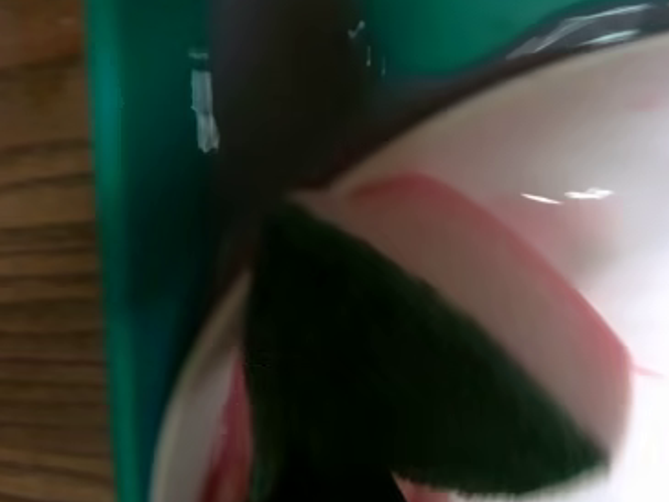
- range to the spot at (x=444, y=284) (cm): 10
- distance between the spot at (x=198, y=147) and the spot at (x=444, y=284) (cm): 5
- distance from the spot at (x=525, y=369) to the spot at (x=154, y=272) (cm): 7
